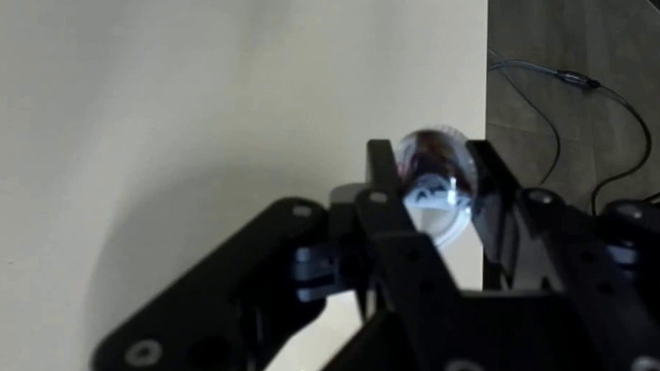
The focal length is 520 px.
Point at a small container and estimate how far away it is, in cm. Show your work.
Location: (437, 169)
Edges: (429, 128), (450, 242)
Span in the image = sqrt((450 - 429)^2 + (242 - 128)^2) = 116 px
Actual span ≈ 3.6 cm
Distance = focal length * actual span / span in the image = 520 * 3.6 / 116 = 16.1 cm
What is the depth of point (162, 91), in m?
0.31
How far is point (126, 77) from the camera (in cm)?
31.3
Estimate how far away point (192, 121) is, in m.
0.31
